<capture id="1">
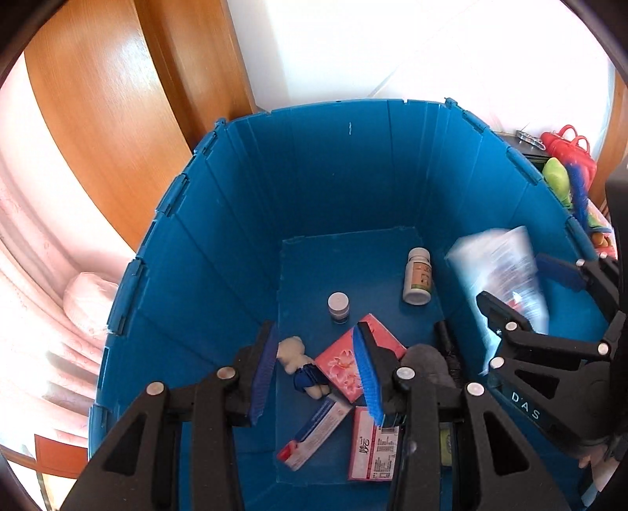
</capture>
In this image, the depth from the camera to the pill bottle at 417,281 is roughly 39.7 centimetres.
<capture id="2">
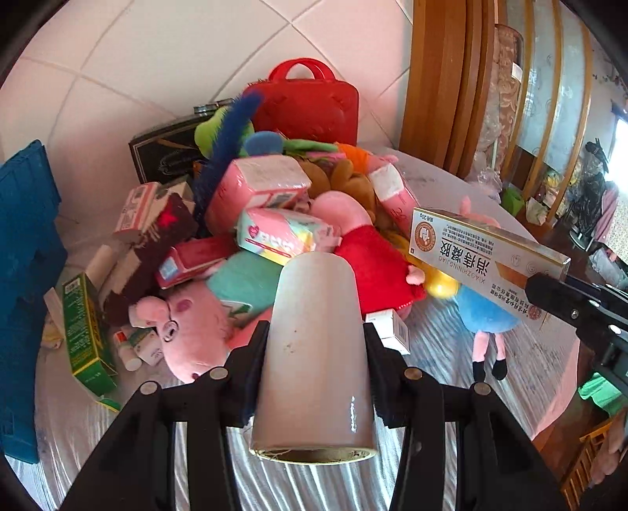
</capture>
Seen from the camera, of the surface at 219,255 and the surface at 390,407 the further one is the surface at 219,255.
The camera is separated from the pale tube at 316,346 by 8.8 centimetres.
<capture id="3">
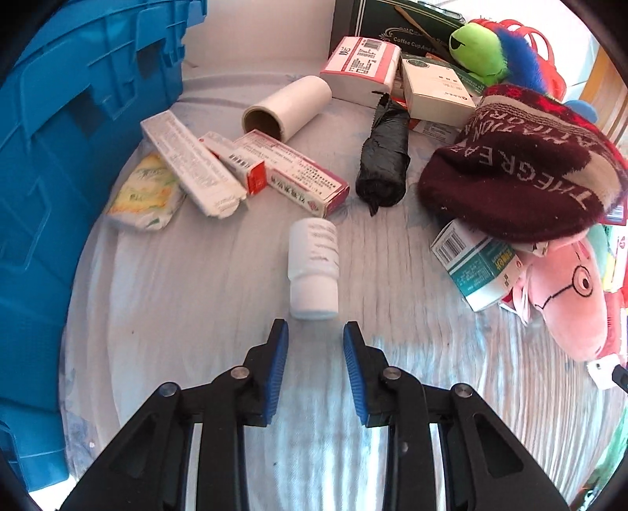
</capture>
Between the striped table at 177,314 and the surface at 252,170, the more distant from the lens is the surface at 252,170.
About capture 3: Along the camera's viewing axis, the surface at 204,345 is 11.6 centimetres out.
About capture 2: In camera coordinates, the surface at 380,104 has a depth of 72.1 centimetres.
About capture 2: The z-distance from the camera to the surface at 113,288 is 16.7 centimetres.
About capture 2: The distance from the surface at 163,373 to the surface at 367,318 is 24.3 centimetres.
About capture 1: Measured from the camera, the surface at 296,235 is 54.5 centimetres away.
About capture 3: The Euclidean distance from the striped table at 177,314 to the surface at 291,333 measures 6.7 centimetres.
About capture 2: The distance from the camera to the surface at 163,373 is 22.5 centimetres.
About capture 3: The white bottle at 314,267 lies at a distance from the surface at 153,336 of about 10.1 centimetres.
